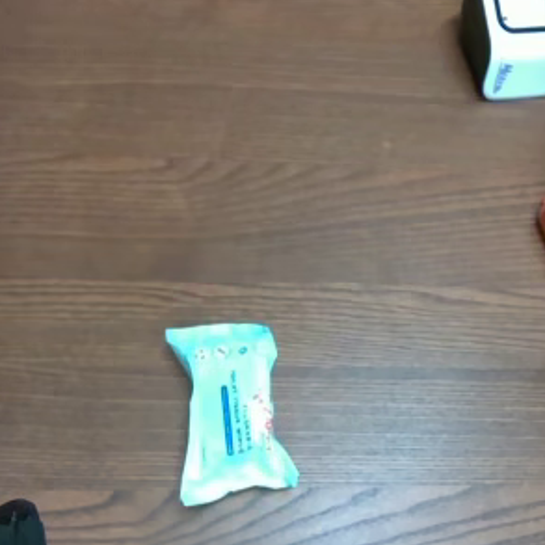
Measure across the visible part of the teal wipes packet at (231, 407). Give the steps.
Physical size ≈ 12.0 cm
Edges: (223, 323), (240, 490)
Size in pixels = √((240 - 223)² + (490 - 323)²) = 168 px
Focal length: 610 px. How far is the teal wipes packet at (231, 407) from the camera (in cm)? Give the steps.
Depth = focal length × physical size / size in pixels = 610 × 12.0 / 168 = 43.6 cm
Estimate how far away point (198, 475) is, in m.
0.394
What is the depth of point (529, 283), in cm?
52.0
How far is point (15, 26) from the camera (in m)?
0.567
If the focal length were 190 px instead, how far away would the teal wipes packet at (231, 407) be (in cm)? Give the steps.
Depth = focal length × physical size / size in pixels = 190 × 12.0 / 168 = 13.6 cm
